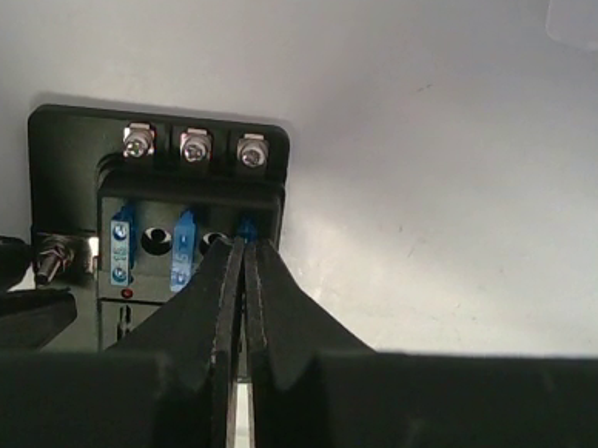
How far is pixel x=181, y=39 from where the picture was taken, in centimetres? Looks like 14.8cm.
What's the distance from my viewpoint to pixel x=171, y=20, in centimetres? About 14.6cm.
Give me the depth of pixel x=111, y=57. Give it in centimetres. About 14.9cm.
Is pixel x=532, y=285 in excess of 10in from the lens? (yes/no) No
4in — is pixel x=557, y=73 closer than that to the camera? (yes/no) No
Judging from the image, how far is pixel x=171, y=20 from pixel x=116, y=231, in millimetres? I get 56mm.
